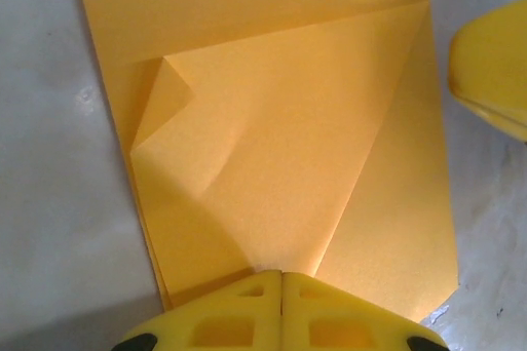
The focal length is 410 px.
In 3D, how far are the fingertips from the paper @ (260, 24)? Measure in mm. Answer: Distance is 61 mm.
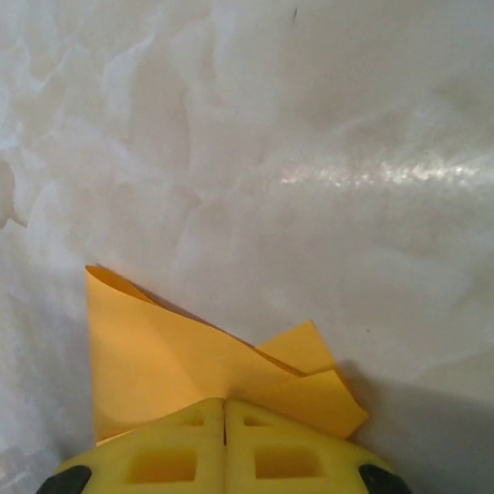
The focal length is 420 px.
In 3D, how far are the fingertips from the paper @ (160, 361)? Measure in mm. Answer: Distance is 23 mm.
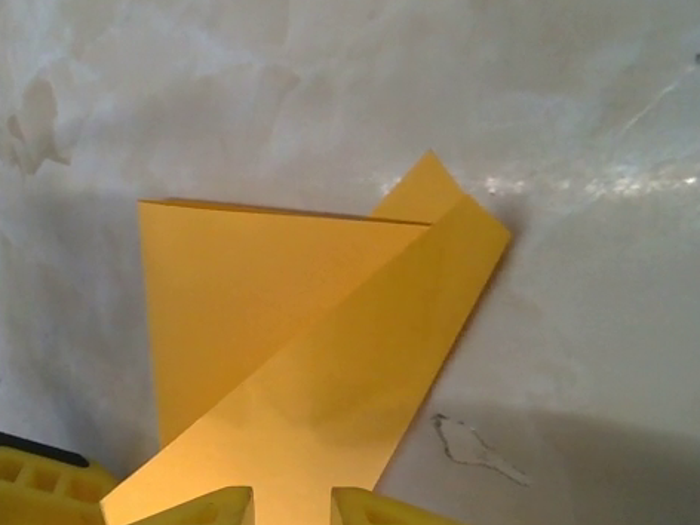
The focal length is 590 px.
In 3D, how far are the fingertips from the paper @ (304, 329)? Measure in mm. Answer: Distance is 31 mm.
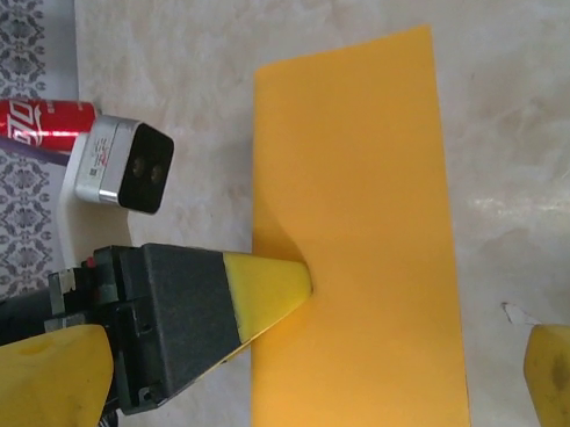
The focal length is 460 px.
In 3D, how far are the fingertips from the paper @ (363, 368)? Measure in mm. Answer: Distance is 130 mm.
